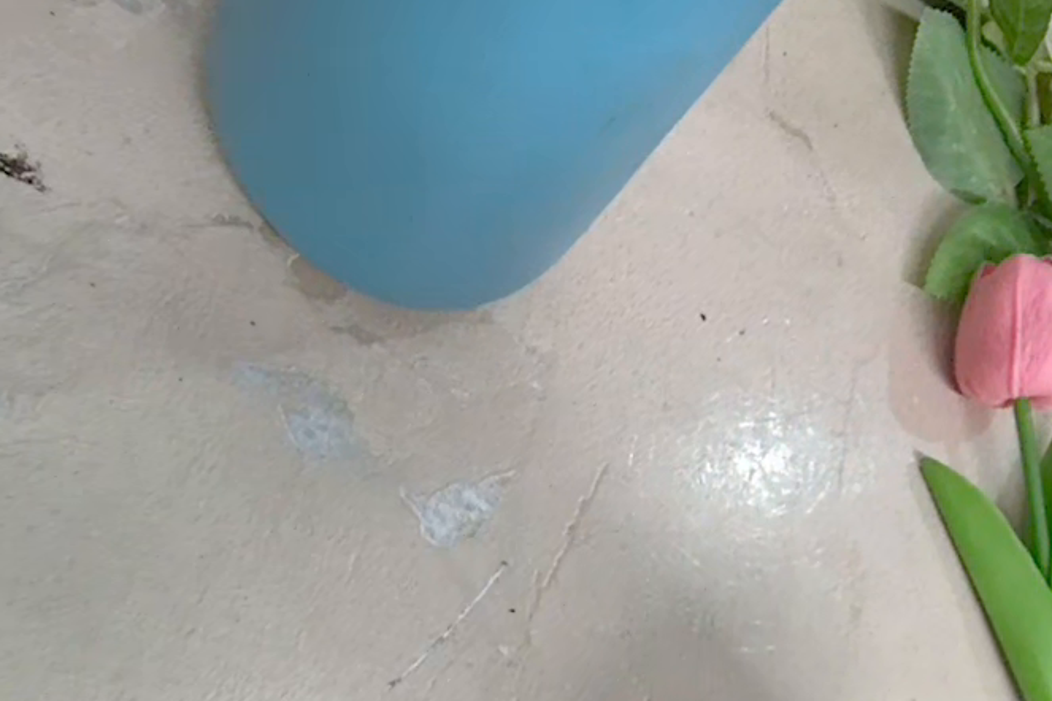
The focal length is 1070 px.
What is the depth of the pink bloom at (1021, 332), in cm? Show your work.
Actual span ≈ 3.9 cm
Opposite edges: (1021, 256), (1021, 398)
Span in pixels = 398 - 256 = 142 px
Distance = focal length * actual span / span in pixels = 1070 * 3.9 / 142 = 29.4 cm
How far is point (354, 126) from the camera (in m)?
0.201
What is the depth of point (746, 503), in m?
0.291
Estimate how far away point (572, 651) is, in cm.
26.1
